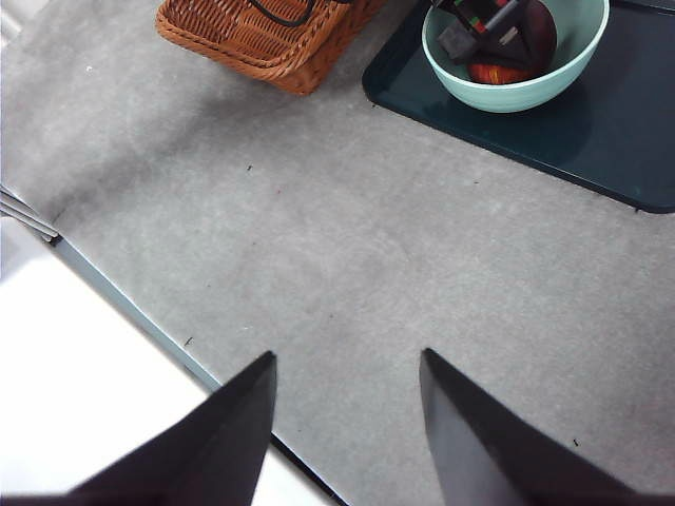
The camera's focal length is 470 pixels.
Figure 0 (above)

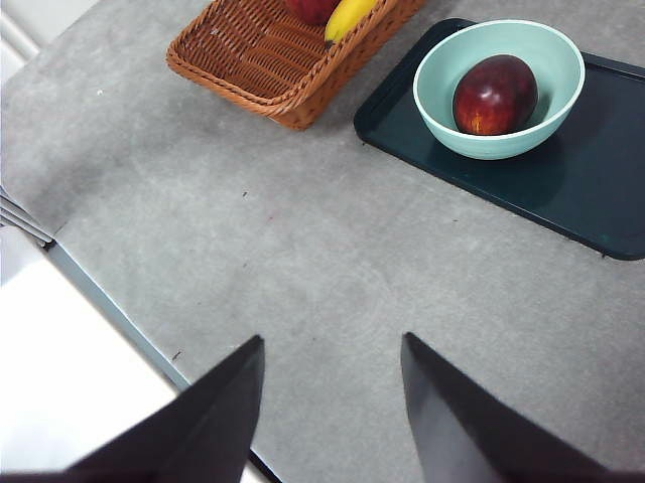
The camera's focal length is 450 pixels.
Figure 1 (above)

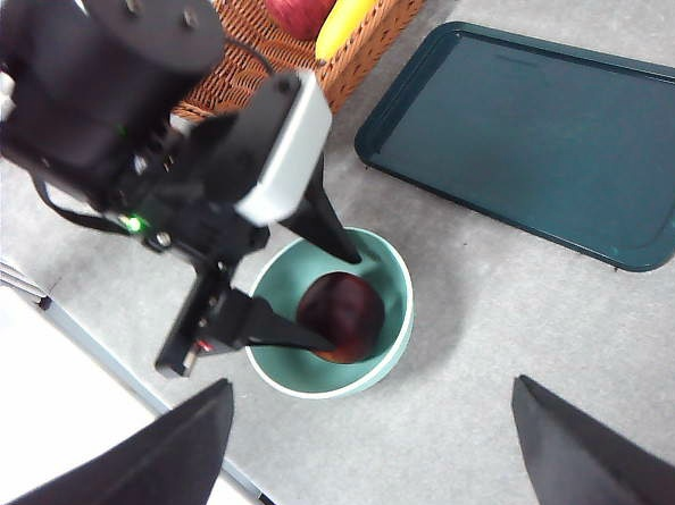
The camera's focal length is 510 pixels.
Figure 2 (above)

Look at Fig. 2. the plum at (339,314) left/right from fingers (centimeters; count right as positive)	-2.2
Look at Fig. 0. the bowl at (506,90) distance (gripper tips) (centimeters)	24.6
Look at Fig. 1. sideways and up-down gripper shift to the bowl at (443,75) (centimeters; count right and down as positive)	[9.6, -6.2]
